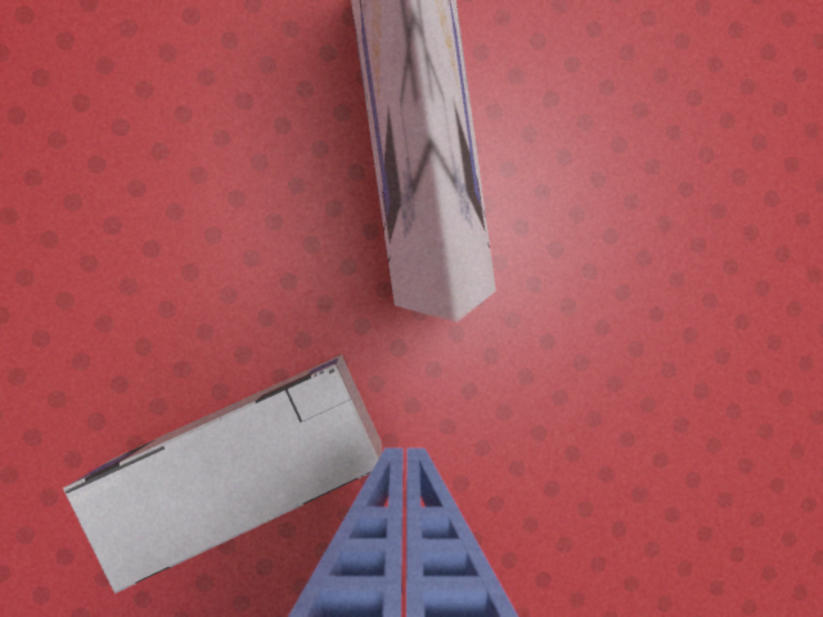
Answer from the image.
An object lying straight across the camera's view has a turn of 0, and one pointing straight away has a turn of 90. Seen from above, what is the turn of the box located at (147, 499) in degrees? ~24 degrees.
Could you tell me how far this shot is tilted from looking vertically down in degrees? ~4 degrees.
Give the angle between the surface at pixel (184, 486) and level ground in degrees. ~0 degrees.
